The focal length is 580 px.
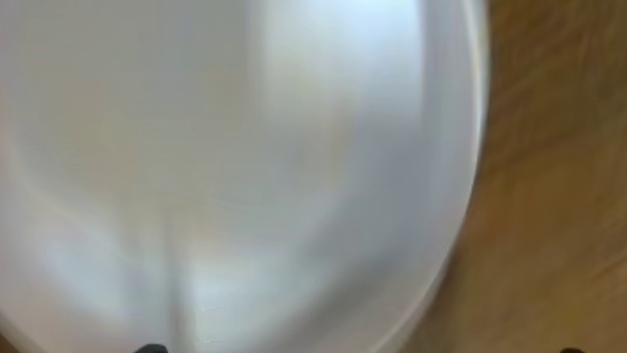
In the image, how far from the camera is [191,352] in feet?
0.596

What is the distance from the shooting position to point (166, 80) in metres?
0.164

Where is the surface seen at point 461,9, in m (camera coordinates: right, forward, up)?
(0.033, 0.126, 0.038)

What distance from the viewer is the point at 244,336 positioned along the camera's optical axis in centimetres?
17.0

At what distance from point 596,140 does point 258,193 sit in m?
0.086

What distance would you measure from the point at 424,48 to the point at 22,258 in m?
0.156

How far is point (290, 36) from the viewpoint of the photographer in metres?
0.142

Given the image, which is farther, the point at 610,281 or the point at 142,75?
the point at 142,75

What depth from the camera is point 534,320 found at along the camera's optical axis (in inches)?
5.30

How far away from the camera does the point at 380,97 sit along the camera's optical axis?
135 millimetres

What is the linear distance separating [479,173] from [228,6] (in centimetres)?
7.6

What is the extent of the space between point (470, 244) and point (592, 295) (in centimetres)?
3.0

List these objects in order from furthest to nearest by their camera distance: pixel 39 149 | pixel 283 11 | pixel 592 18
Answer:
pixel 39 149 > pixel 283 11 > pixel 592 18

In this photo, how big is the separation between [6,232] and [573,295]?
0.183 m

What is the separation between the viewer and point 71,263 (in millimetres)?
195

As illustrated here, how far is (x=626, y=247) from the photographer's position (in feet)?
0.398

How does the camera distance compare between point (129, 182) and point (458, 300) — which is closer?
point (458, 300)

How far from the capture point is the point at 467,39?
0.416ft

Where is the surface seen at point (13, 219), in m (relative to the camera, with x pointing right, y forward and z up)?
(-0.100, 0.200, -0.014)

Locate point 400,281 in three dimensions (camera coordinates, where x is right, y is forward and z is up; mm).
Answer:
(23, 148, -27)

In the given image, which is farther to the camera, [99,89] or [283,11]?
[99,89]

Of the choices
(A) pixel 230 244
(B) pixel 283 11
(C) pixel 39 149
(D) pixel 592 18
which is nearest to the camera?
(D) pixel 592 18

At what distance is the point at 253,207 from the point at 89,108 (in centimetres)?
6.2
